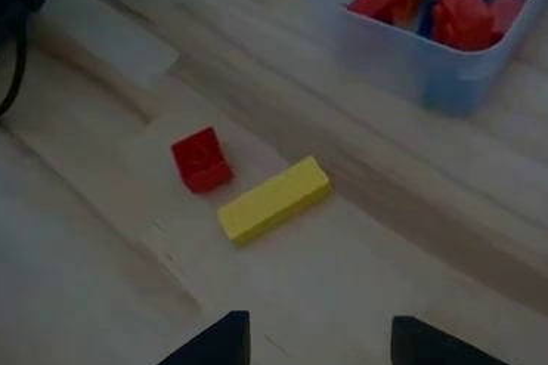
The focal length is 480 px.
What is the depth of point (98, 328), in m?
0.315
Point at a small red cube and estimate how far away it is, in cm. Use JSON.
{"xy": [201, 160], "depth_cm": 31.6}
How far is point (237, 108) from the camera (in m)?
0.353
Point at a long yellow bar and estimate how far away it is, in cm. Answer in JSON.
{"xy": [275, 201], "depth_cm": 30.2}
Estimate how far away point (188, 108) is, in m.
0.363
